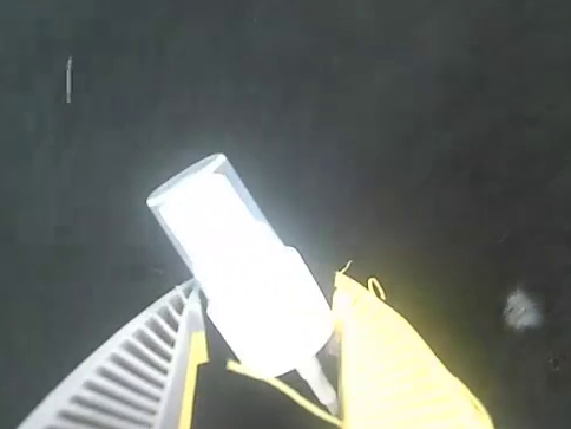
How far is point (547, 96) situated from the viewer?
5.84 inches

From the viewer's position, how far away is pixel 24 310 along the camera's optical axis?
156 millimetres

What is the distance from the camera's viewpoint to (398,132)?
0.501 feet

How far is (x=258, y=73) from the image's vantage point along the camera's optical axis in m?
0.149

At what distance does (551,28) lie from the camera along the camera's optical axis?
14.6cm

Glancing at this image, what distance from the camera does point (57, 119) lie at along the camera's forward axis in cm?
14.8

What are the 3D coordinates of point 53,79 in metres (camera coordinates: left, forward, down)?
(0.063, 0.146, -0.036)

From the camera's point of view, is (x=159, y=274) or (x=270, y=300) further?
(x=159, y=274)

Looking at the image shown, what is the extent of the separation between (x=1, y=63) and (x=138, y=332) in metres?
0.088

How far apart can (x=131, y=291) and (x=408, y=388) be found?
0.091 metres

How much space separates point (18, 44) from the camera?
143 millimetres

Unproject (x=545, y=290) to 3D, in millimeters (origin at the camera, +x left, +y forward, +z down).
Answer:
(-79, 163, 23)

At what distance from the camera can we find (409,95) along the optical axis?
0.151 m

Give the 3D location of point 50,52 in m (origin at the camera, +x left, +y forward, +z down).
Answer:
(0.063, 0.144, -0.043)

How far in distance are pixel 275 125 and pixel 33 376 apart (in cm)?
10.2

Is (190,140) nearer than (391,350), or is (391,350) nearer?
(391,350)

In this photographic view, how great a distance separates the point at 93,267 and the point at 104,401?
72mm

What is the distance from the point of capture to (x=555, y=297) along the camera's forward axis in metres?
0.164

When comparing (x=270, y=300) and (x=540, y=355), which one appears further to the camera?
(x=540, y=355)

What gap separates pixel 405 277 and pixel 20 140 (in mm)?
116
